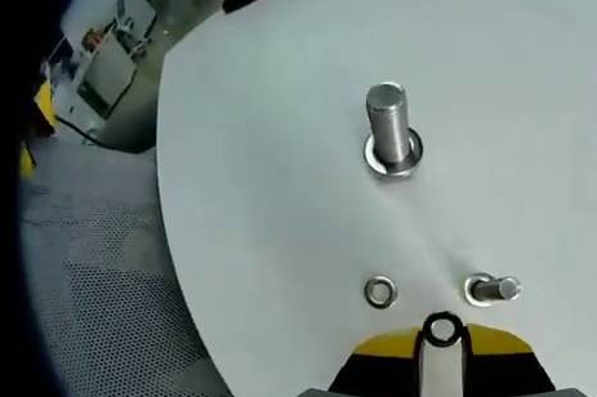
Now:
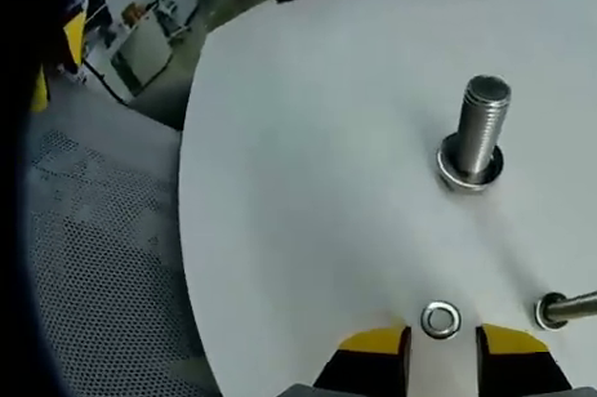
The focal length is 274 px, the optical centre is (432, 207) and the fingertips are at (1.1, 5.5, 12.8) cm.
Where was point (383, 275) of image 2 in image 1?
[333, 259]
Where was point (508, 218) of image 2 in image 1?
[434, 198]
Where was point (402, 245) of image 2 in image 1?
[345, 232]
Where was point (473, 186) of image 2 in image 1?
[398, 173]
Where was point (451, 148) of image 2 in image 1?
[373, 144]
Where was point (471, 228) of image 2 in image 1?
[401, 211]
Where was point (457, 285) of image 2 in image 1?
[394, 262]
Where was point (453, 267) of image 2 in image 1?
[388, 247]
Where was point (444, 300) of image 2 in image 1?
[384, 275]
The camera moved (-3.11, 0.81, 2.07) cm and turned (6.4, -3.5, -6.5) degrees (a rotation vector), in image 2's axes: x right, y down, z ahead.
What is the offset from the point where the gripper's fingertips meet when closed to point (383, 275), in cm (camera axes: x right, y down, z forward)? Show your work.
Match in image 1: (333, 259)
Lens distortion: too large to triangulate
Estimated depth ≈ 13.6 cm
Right of the camera = (x − centre x) × depth ÷ focal length = (383 − 432) × 13.6 ÷ 274 = -2.4 cm
Down from the camera = (y − centre y) × depth ÷ focal length = (275 − 207) × 13.6 ÷ 274 = 3.4 cm
Offset = (right, down, depth) − fingertips = (-2.4, 3.4, 13.6) − (1.1, 5.5, 12.8) = (-3.5, -2.1, 0.8) cm
Between the fingers? no
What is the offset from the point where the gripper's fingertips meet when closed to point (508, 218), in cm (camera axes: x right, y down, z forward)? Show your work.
Match in image 1: (434, 198)
Lens distortion: small
Corrected for the turn = (434, 198) rotated by (-6.4, 3.5, 6.5) degrees = (450, 230)
Disparity in x = 450 − 508 = -58 px
Pixels from centre = 450 − 432 = 18 px
Depth = (focal length × move right − pixels from centre × move ahead) ÷ disparity = (274 × (-3.11) − 18 × 2.07) ÷ (-58) = (-852.14 − 37.26) ÷ (-58) = -889.4 ÷ (-58) = 15.3 cm
Right of the camera ≈ 4.4 cm
Down from the camera ≈ 0.6 cm
Offset = (right, down, depth) − fingertips = (4.4, 0.6, 15.3) − (1.1, 5.5, 12.8) = (3.3, -4.9, 2.5) cm
Between the fingers? no
